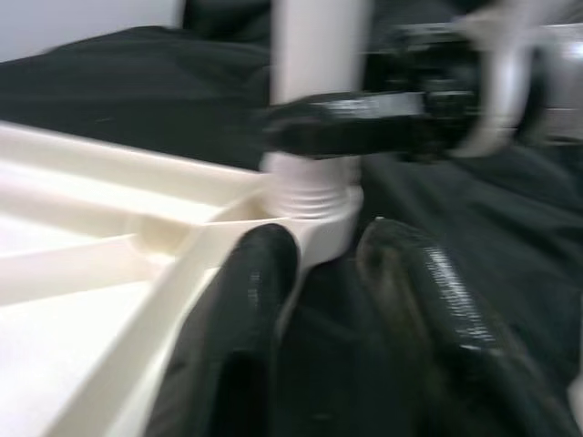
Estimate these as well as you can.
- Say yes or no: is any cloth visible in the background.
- Yes, there is.
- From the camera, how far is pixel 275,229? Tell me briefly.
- I'd estimate 0.094 metres.
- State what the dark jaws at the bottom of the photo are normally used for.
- They are used for gripping and holding objects.
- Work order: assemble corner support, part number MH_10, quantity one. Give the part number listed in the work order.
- The part number is MH_10.
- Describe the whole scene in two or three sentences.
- A white ribbed plastic panel with a raised rim lies on dark cloth, and a white upright tube stands at its corner. A black gripper finger reaches across the tube from the right, and two more dark gripper fingers are in the foreground. The picture is somewhat blurry.
